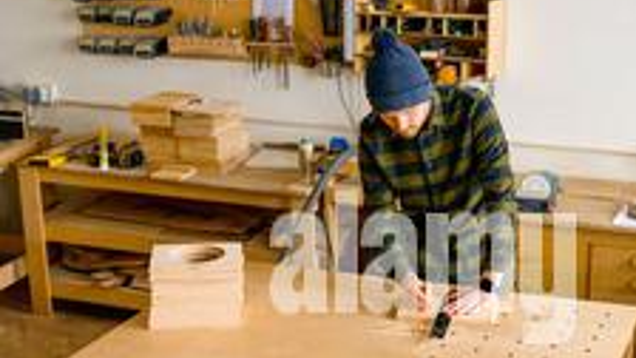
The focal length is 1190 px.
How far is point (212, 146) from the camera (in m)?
4.832
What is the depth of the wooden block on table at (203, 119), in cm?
479.3
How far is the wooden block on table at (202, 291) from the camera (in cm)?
310.5
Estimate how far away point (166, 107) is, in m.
4.840
